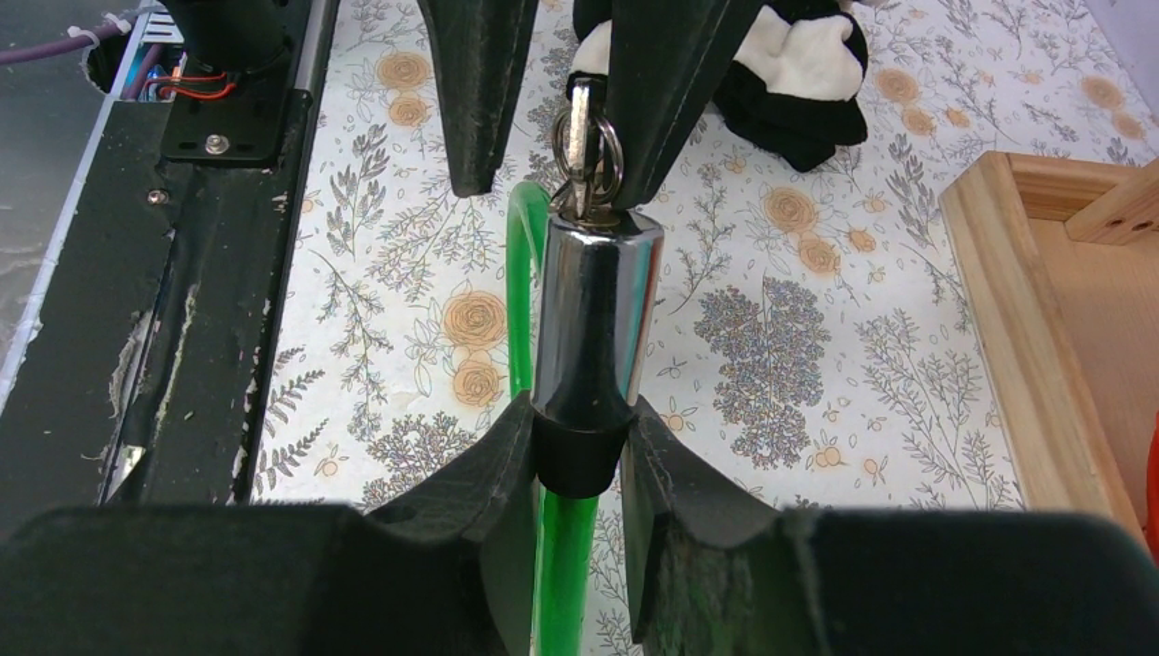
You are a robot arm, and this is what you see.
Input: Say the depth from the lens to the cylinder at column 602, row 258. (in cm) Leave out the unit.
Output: 10.0
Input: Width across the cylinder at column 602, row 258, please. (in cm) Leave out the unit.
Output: 2.0
